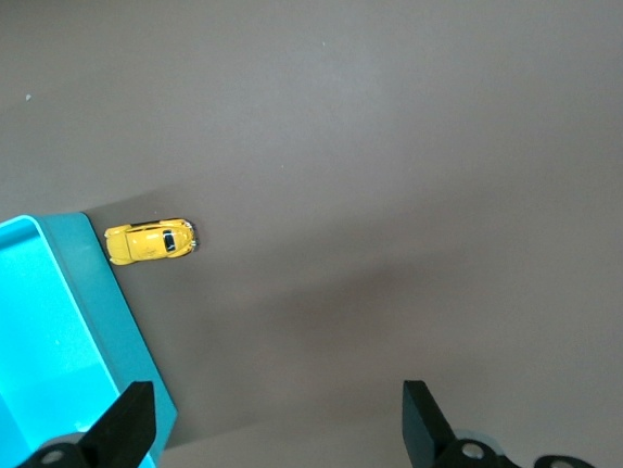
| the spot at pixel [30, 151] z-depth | 50 centimeters. |
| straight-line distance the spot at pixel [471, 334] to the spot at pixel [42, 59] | 61 centimeters. |
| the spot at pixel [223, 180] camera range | 50 centimeters. |
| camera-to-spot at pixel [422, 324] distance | 53 centimeters. |
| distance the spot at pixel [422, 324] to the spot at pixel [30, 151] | 53 centimeters. |
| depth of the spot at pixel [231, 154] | 50 centimeters. |
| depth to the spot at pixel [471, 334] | 53 centimeters. |
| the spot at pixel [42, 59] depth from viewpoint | 48 centimeters. |
